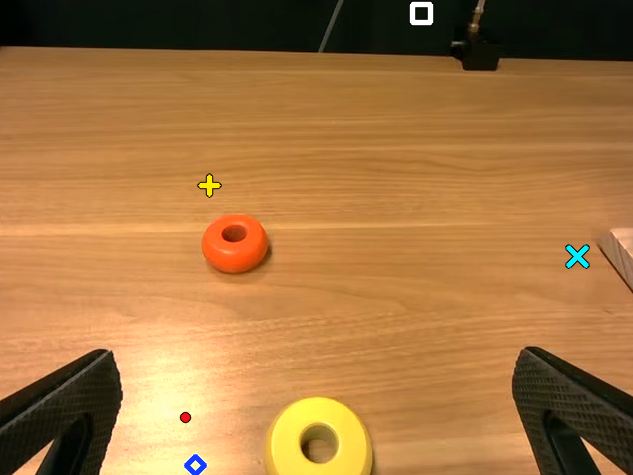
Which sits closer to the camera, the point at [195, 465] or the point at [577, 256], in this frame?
The point at [195, 465].
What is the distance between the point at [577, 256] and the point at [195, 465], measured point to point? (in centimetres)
Approx. 28.7 cm.
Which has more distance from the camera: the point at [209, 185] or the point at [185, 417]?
The point at [209, 185].
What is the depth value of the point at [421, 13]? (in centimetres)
Approx. 57.0 cm.
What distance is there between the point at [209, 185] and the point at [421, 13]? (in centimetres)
Approx. 42.2 cm.
